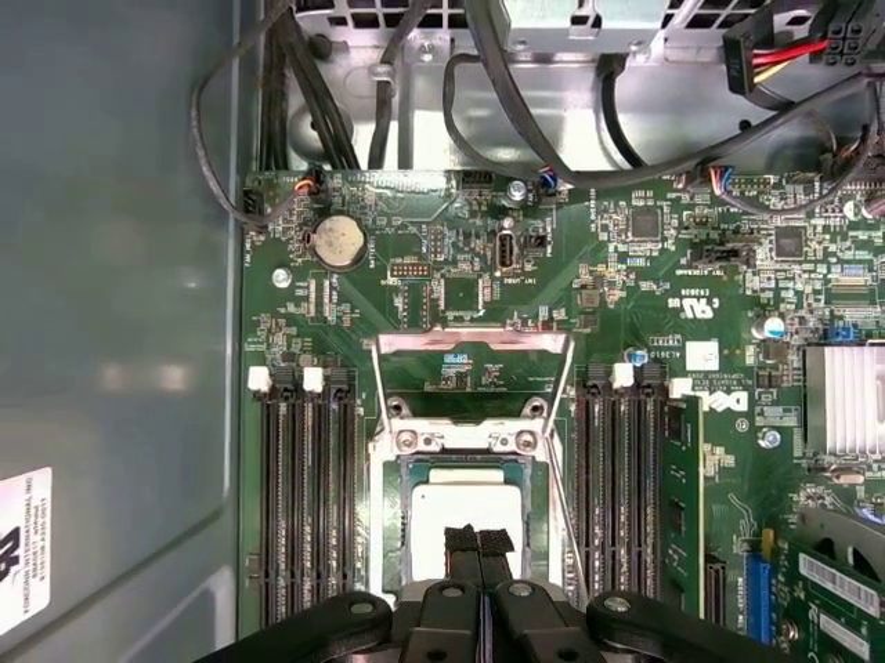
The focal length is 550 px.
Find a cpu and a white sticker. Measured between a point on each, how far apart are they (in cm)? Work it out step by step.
Cpu: at (470, 499), depth: about 20.8 cm
White sticker: at (24, 546), depth: about 11.0 cm
Offset across the image: about 9.8 cm
Depth offset = 20.8 - 11.0 = 9.8 cm
Total distance = sqrt(offset across the image^2 + depth offset^2) = sqrt(9.8^2 + 9.8^2) = 13.9 cm
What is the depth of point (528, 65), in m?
0.237
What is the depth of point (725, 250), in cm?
21.2
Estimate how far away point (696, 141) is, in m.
0.234
